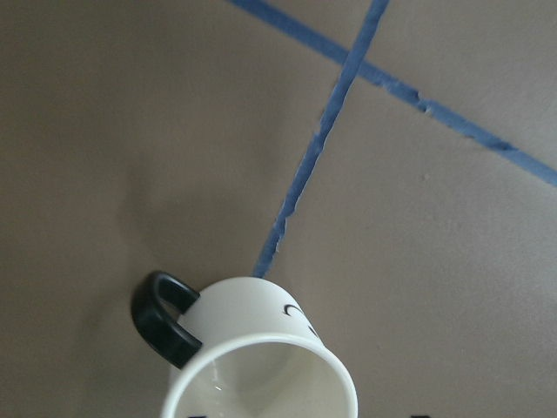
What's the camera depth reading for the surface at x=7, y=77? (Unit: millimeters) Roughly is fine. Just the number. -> 199
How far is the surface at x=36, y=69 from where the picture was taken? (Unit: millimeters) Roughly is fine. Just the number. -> 200
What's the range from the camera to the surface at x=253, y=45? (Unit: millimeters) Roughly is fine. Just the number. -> 212
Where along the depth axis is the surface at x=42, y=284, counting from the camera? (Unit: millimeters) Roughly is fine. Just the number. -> 227
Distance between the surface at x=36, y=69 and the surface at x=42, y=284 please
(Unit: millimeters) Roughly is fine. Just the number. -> 116
